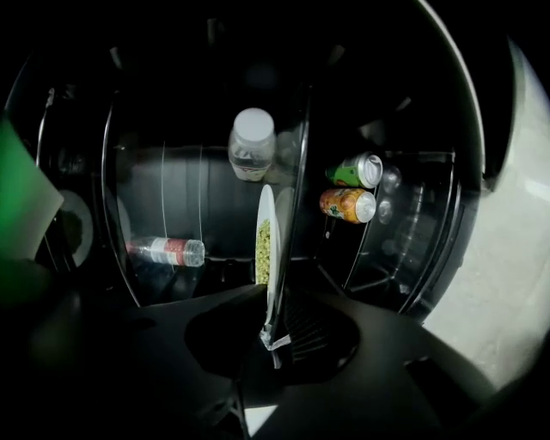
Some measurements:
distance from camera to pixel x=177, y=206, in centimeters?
26.2 centimeters.
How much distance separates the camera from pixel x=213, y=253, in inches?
12.1 inches.
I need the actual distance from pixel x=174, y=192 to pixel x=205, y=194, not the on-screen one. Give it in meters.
0.081 meters.
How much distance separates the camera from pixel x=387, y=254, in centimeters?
26.3 centimeters.
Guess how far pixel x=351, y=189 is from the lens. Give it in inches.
8.4 inches.
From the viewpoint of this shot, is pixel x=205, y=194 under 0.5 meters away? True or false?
True.
